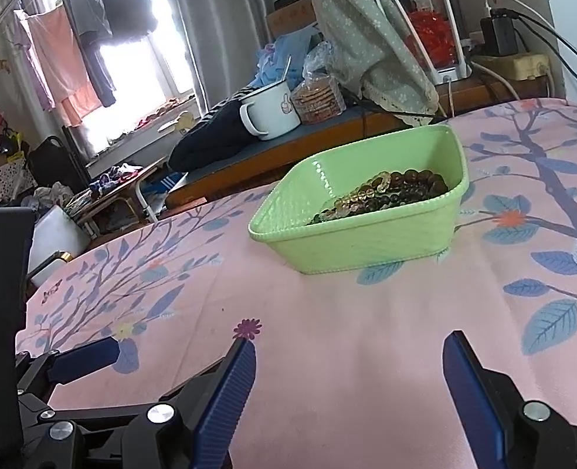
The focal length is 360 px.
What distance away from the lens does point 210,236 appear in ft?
1.537

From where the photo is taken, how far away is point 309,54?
0.559m

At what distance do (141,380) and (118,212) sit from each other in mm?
1841

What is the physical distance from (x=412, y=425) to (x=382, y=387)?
0.030 meters

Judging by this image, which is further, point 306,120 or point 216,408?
point 306,120

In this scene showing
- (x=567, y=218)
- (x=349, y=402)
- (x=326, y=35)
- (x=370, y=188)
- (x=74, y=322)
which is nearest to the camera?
(x=349, y=402)

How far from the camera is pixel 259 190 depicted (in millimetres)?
550

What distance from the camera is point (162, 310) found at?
1.155 feet

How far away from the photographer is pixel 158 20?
157.5cm

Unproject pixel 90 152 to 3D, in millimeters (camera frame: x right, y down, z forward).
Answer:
(-1275, -521, 1998)

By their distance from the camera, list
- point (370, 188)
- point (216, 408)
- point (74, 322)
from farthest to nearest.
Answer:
point (74, 322) > point (370, 188) > point (216, 408)

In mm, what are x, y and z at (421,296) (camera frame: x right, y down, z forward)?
(86, 40, 219)

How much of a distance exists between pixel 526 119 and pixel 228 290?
16.79 inches

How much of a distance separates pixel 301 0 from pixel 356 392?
1.564 m

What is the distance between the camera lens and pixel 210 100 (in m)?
1.691

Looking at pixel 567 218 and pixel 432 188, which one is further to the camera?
pixel 432 188

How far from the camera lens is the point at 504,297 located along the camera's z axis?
7.23 inches

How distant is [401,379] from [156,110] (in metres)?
2.141

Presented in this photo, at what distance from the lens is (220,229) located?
478mm

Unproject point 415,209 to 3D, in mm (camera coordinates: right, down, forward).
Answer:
(78, -16, 211)

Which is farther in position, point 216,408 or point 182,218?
point 182,218

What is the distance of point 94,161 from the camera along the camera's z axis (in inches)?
79.78

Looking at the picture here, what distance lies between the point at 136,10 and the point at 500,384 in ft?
6.187
